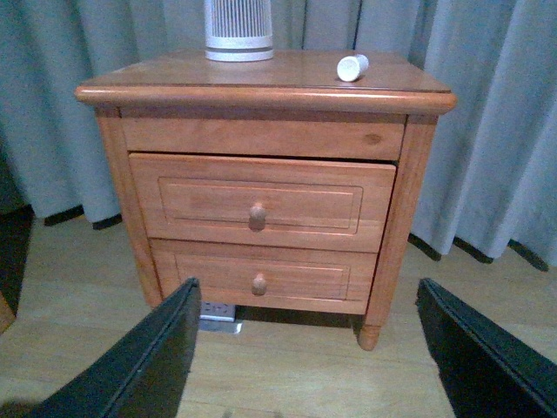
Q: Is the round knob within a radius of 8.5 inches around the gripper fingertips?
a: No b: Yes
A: a: No
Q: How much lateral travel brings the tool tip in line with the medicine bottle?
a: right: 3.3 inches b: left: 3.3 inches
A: a: right: 3.3 inches
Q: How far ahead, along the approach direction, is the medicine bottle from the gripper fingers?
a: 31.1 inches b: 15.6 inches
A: b: 15.6 inches
